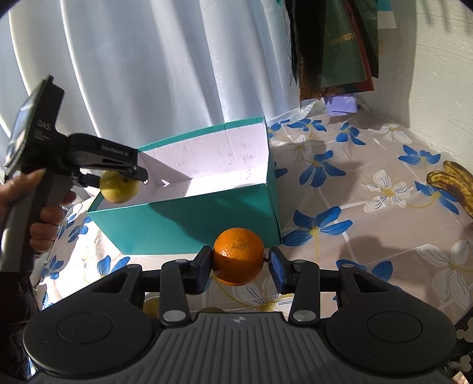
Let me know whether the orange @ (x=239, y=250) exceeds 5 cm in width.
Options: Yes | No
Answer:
No
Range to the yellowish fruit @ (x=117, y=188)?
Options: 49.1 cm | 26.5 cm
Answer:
26.5 cm
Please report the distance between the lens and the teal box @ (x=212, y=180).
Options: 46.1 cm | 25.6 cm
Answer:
46.1 cm
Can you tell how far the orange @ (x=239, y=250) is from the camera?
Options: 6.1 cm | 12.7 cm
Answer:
12.7 cm
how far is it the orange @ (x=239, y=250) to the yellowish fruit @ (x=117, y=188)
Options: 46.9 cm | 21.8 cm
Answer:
21.8 cm
